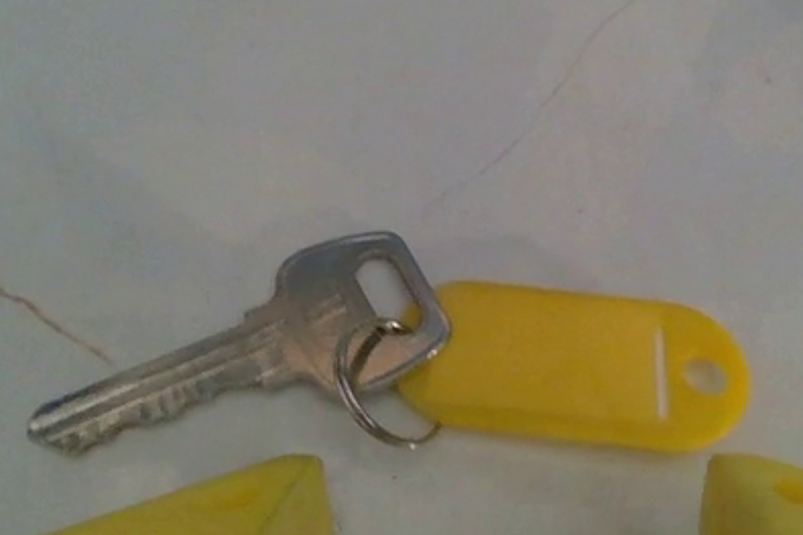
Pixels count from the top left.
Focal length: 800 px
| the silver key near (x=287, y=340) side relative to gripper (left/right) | Left |
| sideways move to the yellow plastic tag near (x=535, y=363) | Right: 0.3 cm |
